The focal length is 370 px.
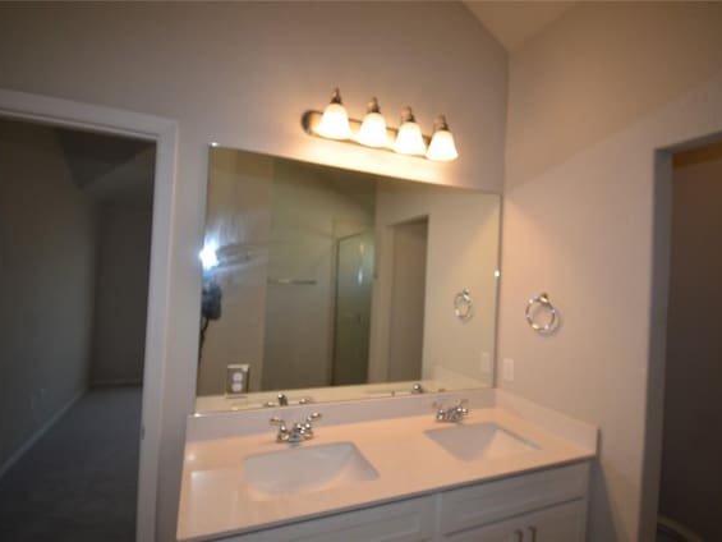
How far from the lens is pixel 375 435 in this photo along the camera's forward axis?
1438mm

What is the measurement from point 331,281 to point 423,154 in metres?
0.70

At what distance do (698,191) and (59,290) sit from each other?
4693 mm

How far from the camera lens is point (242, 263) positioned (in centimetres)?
145

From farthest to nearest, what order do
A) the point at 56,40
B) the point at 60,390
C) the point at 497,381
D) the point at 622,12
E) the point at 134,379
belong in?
1. the point at 134,379
2. the point at 60,390
3. the point at 497,381
4. the point at 622,12
5. the point at 56,40

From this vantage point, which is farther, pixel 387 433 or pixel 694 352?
pixel 694 352

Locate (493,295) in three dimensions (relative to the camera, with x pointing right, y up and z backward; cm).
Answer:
(66, -12, -186)

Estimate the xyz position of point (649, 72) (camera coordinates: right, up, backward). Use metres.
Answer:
(0.99, 0.68, -1.29)

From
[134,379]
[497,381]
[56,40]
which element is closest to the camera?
[56,40]

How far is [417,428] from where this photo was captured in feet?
5.01

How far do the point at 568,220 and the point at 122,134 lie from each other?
1689 mm

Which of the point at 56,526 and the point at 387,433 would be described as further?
the point at 56,526

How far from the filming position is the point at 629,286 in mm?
1308

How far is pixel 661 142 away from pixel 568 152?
35 cm

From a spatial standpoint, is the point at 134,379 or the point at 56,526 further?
the point at 134,379

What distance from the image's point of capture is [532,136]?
1.73 meters

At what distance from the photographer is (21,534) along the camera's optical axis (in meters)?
1.90

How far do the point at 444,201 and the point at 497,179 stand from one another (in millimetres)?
289

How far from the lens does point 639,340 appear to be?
1.27 meters

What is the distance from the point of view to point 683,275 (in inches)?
87.1

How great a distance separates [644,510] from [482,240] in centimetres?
120

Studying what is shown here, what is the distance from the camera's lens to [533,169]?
67.5 inches

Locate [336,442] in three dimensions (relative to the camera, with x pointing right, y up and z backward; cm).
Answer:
(-9, -62, -135)
